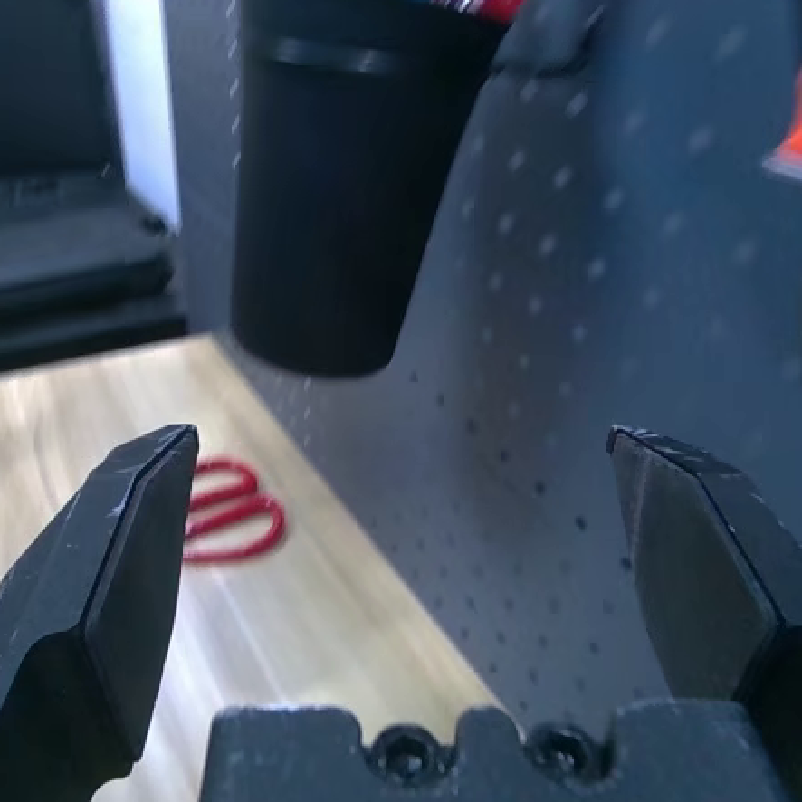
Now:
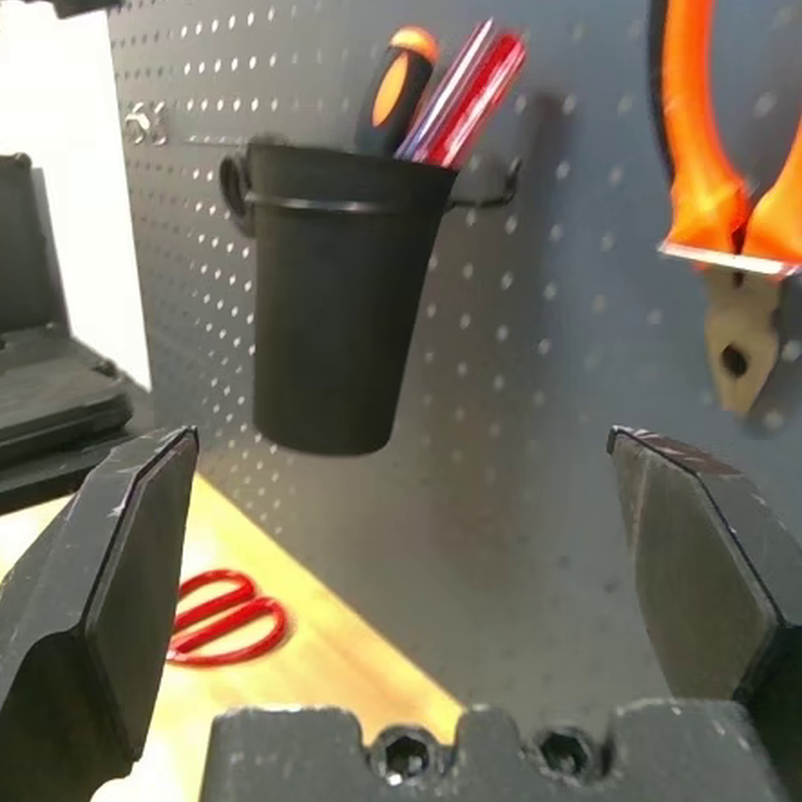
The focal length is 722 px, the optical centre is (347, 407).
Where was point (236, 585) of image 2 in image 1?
[238, 478]
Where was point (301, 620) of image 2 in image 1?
[298, 521]
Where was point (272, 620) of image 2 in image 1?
[270, 519]
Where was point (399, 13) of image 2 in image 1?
out of view
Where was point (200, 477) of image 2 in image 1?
[223, 354]
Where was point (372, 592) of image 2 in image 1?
[377, 508]
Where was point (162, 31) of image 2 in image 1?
out of view
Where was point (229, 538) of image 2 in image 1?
[242, 425]
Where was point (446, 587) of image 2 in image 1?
[452, 521]
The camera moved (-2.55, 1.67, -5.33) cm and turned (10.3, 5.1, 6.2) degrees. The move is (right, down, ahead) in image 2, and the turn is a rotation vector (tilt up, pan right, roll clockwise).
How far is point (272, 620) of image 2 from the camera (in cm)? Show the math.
In image 1: (270, 519)
Lens distortion: small
With the camera's turn undone = (270, 519) rotated by (-10.3, -5.1, -6.2) degrees = (220, 672)
Shift in x = 220 - 272 = -52 px
Pixels from centre = 220 - 347 = -127 px
Depth = (focal length × move right - pixels from centre × move ahead) / shift = (722 × (-2.55) - (-127) × (-5.33)) / (-52) = (-1841.1 - 676.91) / (-52) = -2518.01 / (-52) = 48.4 cm
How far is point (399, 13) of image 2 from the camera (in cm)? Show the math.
In image 1: out of view, so can't triangulate
Depth ≈ 34.1 cm
